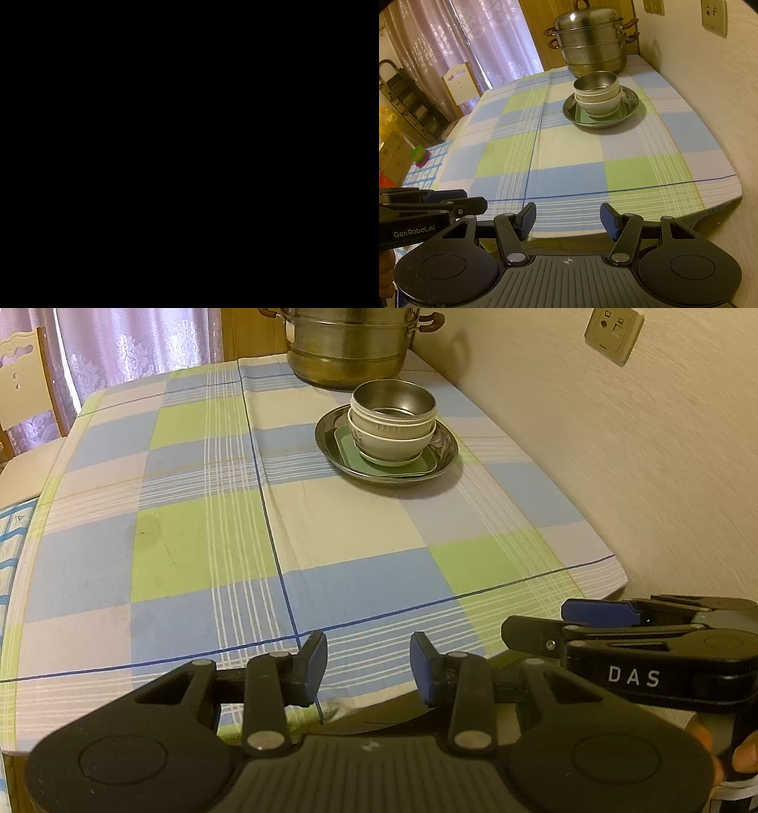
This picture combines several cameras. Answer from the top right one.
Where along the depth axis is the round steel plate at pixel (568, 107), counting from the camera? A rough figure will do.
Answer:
0.50 m
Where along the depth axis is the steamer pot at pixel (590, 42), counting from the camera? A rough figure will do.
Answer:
0.51 m
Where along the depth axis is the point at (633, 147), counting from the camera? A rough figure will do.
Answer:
0.38 m
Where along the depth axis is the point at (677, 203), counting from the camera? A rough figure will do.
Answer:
0.27 m
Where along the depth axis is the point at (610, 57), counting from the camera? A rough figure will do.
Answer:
0.55 m
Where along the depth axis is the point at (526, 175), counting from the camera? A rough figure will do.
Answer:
0.41 m
